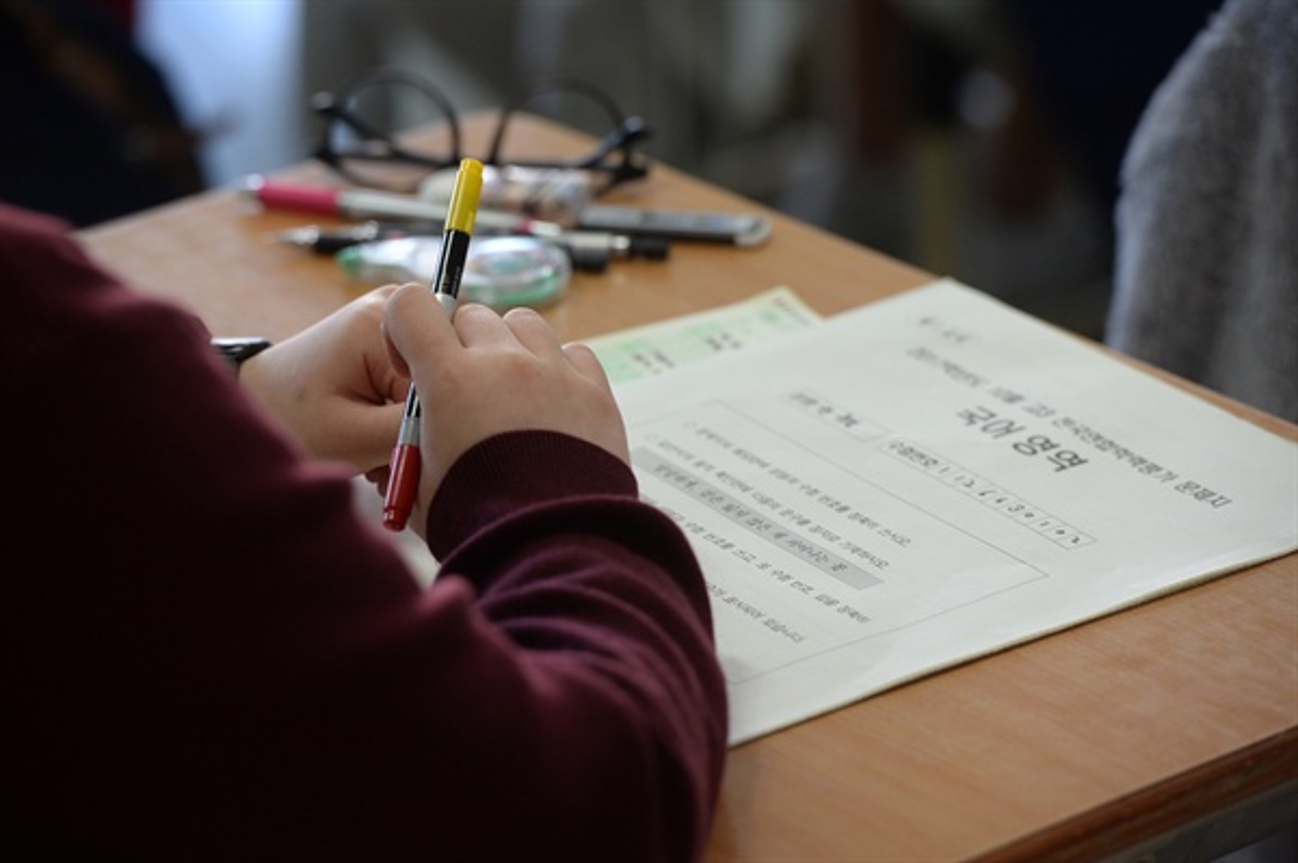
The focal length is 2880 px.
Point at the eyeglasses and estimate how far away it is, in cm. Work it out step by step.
Pixel: (438, 145)
Endpoints: (325, 128), (645, 137)
Apparent size = √((645 − 325)² + (137 − 128)²) = 320 px
Real size ≈ 14.0 cm
Depth = focal length × real size / apparent size = 2880 × 14.0 / 320 = 126.0 cm
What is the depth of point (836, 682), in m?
0.818
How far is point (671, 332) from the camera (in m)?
1.050
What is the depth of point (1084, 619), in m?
0.842
